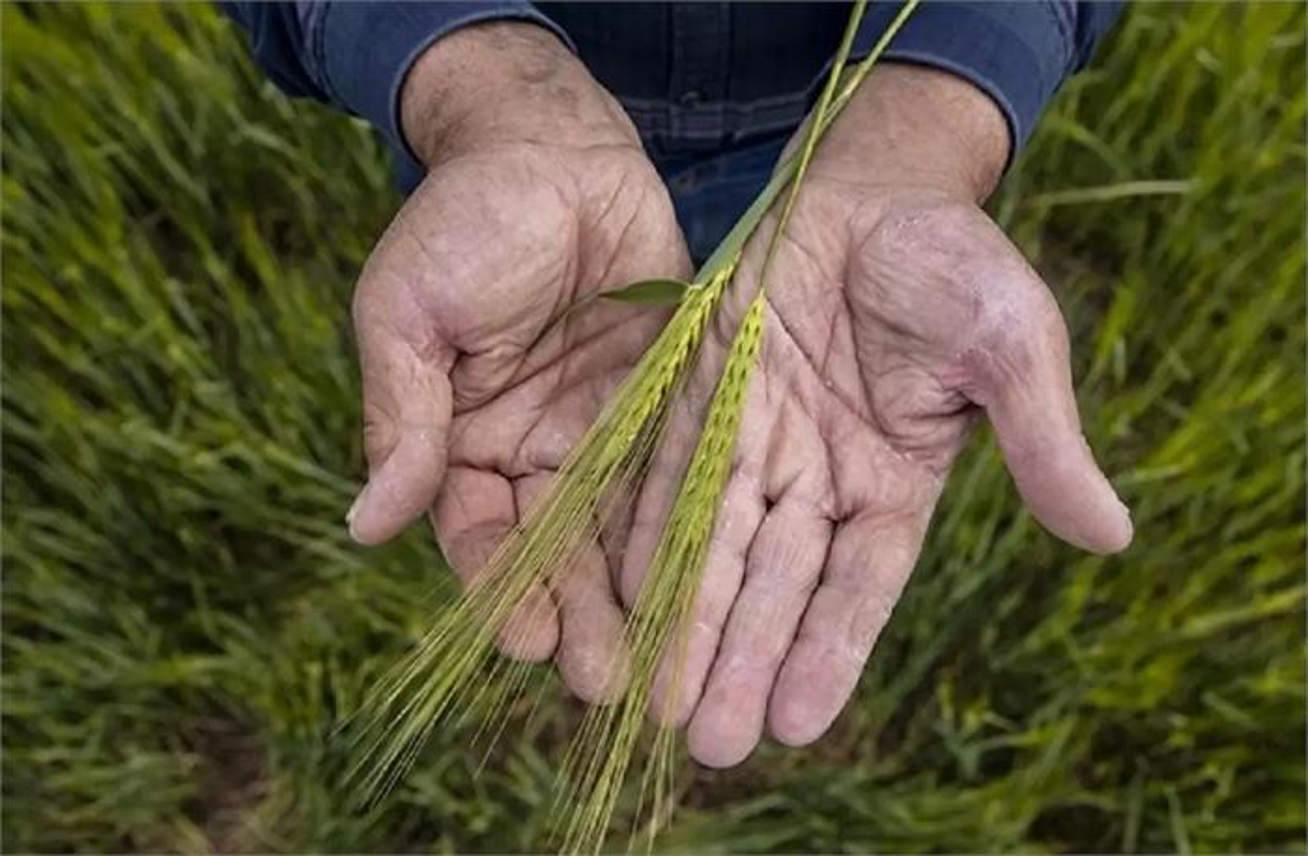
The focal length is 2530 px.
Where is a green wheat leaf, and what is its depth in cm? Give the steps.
Location: (651, 292)
Edges: (602, 296), (692, 286)
Apparent size = sqrt((692 - 602)**2 + (296 - 286)**2) = 91 px
Actual size ~ 2.6 cm
Depth = focal length * actual size / apparent size = 2530 * 2.6 / 91 = 72.3 cm
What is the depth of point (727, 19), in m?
0.810
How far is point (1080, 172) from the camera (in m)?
1.025
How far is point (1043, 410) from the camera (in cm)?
69.8
